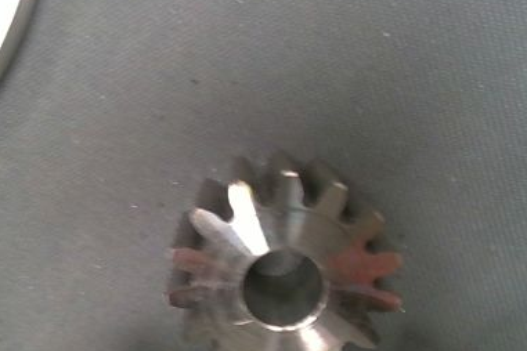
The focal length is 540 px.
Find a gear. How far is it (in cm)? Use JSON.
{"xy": [277, 267], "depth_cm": 11.6}
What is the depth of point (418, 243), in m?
0.12
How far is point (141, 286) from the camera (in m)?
0.12
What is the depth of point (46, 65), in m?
0.11
